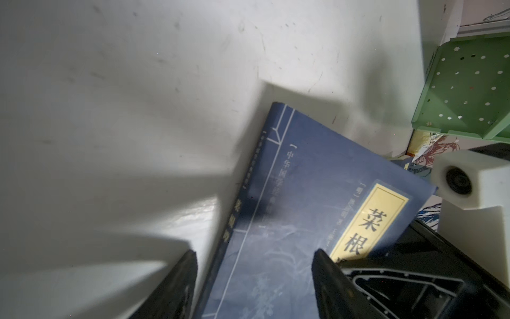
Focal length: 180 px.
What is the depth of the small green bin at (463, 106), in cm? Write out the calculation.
Physical size ≈ 20.8 cm
Opposite edges: (460, 37), (460, 135)
Size in pixels = 135 − 37 = 98 px
Depth = focal length × physical size / size in pixels = 180 × 20.8 / 98 = 38.2 cm
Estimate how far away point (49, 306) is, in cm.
6.1
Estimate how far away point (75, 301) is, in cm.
6.6
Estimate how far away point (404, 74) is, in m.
0.287
